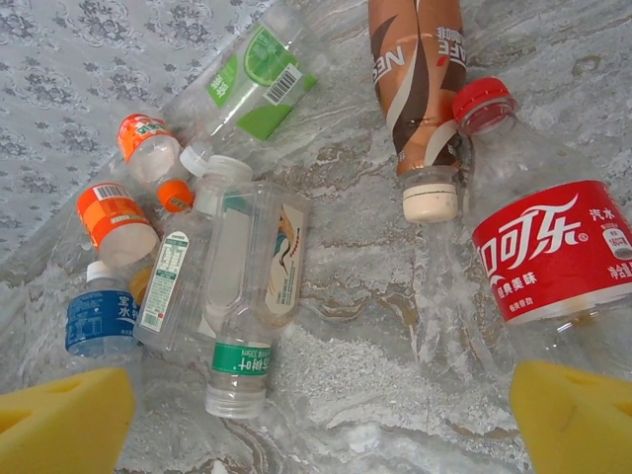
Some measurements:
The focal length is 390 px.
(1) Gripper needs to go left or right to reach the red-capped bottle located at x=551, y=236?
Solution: Right.
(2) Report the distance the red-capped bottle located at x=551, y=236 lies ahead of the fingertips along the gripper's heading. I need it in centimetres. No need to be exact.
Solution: 7 cm.
